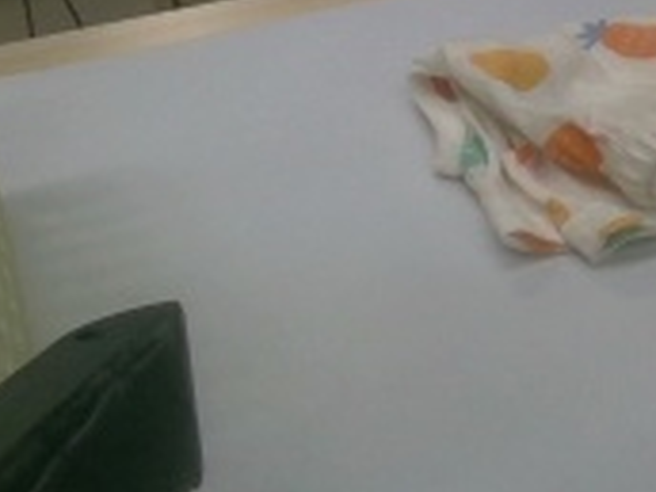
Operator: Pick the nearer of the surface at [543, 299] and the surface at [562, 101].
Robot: the surface at [543, 299]
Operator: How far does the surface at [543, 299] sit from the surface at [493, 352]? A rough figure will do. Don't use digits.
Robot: three centimetres
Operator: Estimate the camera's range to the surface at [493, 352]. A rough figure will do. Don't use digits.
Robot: twenty-two centimetres
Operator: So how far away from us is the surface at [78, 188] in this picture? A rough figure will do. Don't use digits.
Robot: thirty-two centimetres
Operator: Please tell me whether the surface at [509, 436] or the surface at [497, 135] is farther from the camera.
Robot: the surface at [497, 135]
